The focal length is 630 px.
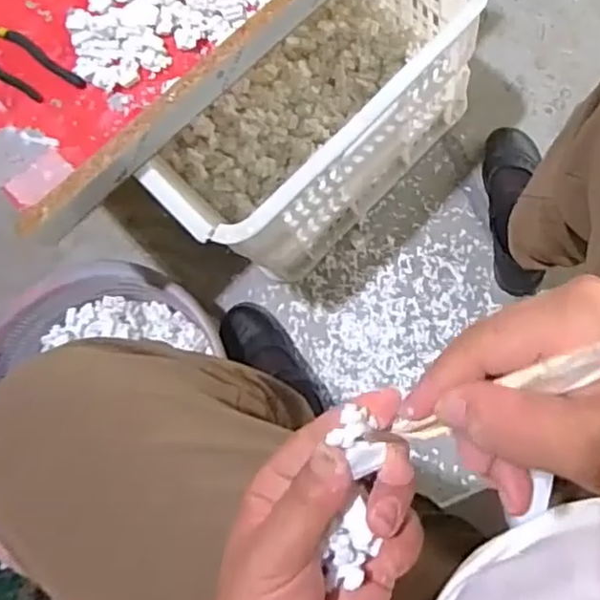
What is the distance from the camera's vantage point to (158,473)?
1.630 ft

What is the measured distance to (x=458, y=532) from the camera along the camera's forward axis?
0.501 metres

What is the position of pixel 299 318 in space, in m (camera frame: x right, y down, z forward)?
(0.005, 0.018, 0.939)

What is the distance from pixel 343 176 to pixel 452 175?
248 millimetres

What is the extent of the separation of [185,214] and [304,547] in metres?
0.441

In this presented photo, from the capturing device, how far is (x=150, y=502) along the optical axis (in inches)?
19.44

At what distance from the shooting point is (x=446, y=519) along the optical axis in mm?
509

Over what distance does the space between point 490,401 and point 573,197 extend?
37.7 cm

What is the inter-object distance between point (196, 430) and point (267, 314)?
0.429 meters

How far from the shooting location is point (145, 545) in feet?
1.617

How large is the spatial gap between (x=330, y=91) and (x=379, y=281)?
0.934 ft

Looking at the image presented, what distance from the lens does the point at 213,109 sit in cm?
89.6

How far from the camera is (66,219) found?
643mm

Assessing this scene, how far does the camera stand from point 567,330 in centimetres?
21.7

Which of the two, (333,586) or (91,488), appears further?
(91,488)

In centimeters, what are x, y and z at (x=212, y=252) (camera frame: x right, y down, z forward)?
(-12.5, -8.0, 99.2)

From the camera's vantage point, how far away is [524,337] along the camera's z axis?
0.741ft

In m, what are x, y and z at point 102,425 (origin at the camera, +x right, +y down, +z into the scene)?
(-0.125, 0.075, 0.475)

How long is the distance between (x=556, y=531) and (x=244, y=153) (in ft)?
2.135

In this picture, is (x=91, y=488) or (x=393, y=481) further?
(x=91, y=488)
